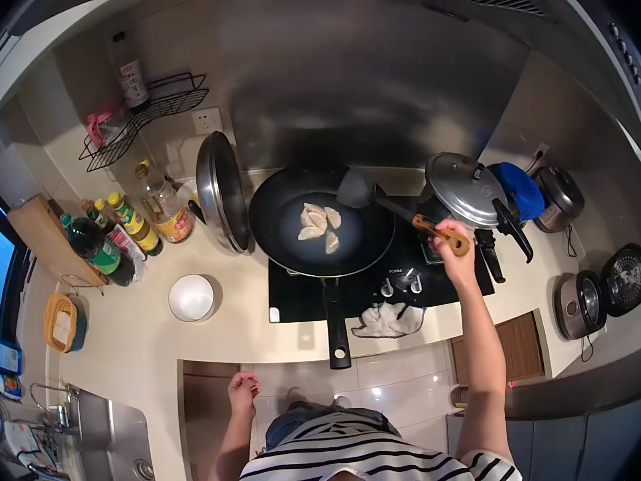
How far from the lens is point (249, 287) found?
2.093 ft

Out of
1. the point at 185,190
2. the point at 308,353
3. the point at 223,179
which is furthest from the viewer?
the point at 185,190

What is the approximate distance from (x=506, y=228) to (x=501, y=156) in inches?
18.14

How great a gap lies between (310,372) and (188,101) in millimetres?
1336

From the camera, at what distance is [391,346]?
0.577 metres

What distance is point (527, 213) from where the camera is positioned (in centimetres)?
69.6

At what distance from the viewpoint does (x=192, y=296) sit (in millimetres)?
591

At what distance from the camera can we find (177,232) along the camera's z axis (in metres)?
0.645

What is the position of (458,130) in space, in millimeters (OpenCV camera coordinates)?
(565, -450, 821)

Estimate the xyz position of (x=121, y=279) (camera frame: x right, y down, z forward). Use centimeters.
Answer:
(-61.7, 11.7, 57.4)

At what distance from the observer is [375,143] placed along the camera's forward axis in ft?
2.671

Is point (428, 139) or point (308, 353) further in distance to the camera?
point (428, 139)

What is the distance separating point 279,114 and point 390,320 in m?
0.796

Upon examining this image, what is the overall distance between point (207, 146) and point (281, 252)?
1.017 ft

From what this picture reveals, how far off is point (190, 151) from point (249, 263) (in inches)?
16.06

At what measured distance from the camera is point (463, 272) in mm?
340

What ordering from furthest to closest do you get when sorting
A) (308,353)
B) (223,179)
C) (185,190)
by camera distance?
(185,190)
(223,179)
(308,353)

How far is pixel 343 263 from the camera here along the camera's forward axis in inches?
23.87

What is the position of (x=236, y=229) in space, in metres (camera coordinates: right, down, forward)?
(-0.265, -0.036, 0.748)

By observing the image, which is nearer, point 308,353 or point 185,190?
point 308,353

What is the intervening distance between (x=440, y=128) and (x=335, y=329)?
86.0 cm

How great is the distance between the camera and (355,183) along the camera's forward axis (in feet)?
1.972

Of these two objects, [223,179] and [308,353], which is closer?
[308,353]
